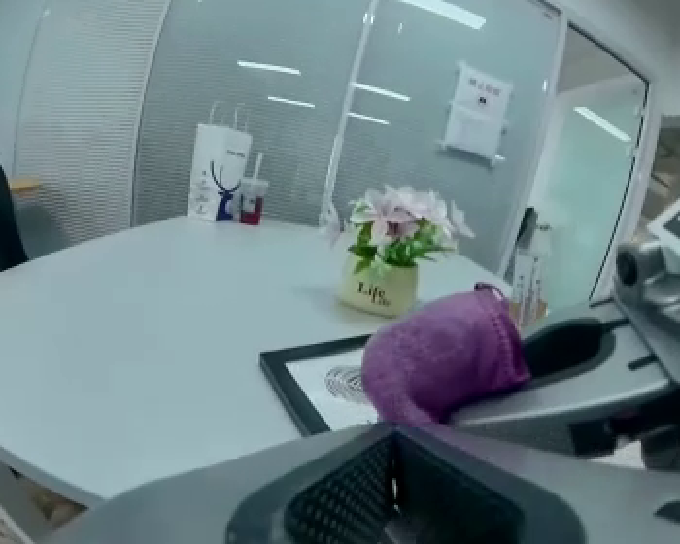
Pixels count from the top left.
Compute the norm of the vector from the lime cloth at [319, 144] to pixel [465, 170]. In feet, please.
Not in the image

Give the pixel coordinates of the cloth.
[445, 352]

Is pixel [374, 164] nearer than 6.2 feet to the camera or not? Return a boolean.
True

